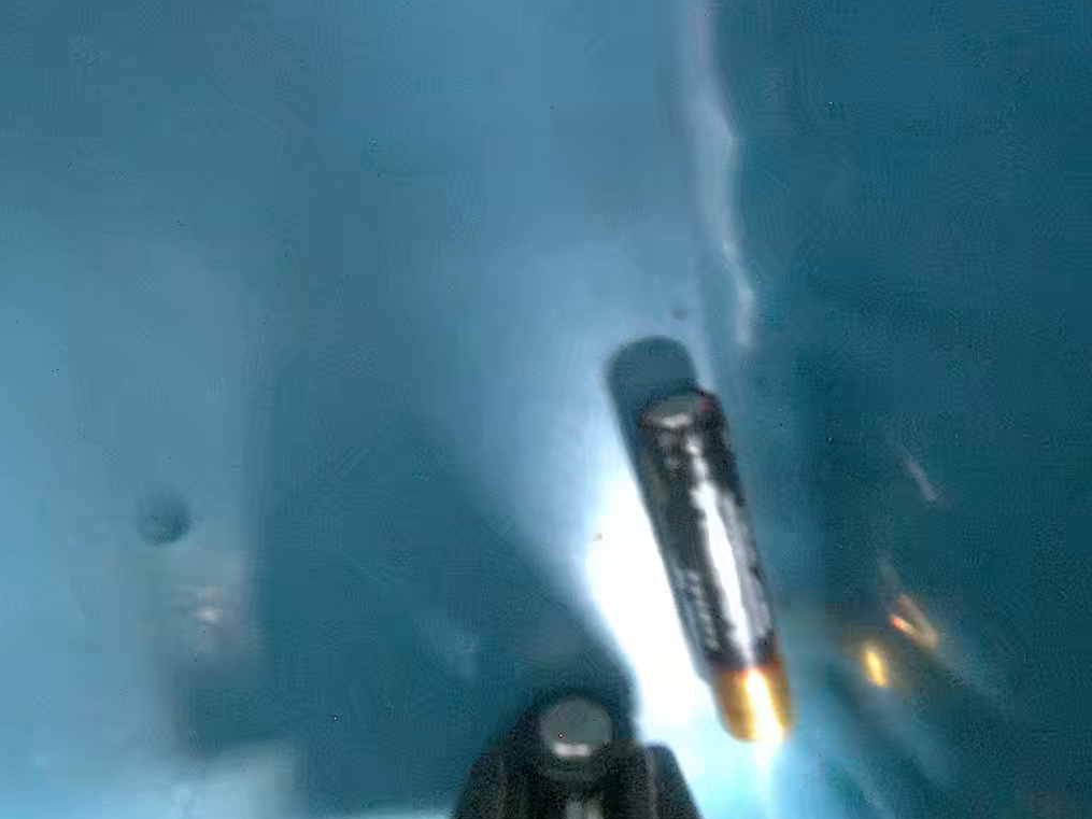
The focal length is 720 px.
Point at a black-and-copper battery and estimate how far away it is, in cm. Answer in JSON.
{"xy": [686, 452], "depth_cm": 8.4}
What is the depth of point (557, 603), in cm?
9.1
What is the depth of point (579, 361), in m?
0.083
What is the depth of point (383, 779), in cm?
9.3
